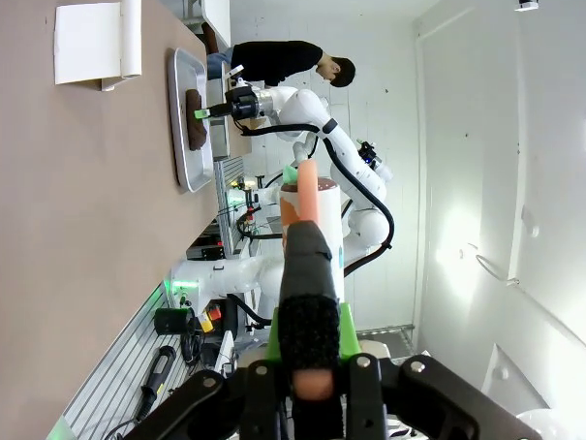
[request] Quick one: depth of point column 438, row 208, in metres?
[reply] 3.692m
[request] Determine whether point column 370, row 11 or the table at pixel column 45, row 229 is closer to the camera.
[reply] The table at pixel column 45, row 229
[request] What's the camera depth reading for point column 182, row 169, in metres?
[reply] 0.794m
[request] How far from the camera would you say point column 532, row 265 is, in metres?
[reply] 2.000m
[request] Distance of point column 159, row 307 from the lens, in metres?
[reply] 0.970m
